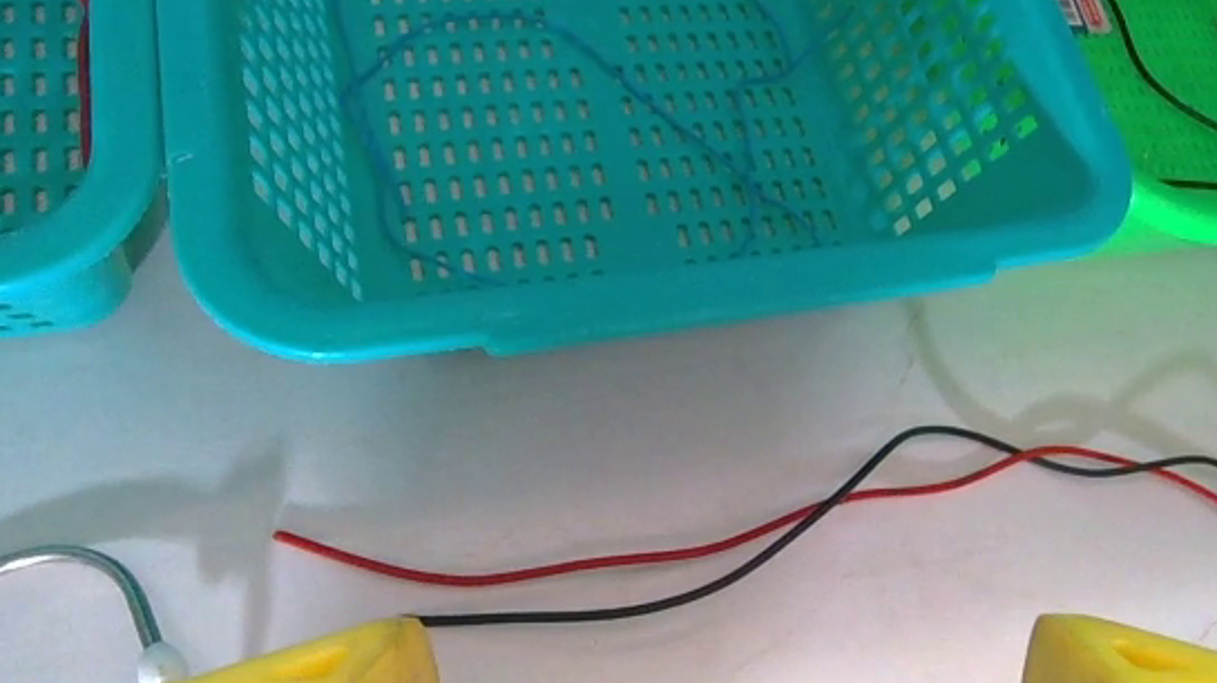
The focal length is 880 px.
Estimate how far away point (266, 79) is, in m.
0.244
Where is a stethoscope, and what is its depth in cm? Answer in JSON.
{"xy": [161, 661], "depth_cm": 23.4}
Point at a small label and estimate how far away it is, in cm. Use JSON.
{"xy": [1088, 7], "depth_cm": 44.9}
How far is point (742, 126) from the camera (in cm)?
36.5
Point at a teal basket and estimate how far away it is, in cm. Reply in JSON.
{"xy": [697, 63], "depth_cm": 37.2}
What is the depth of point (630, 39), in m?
0.369
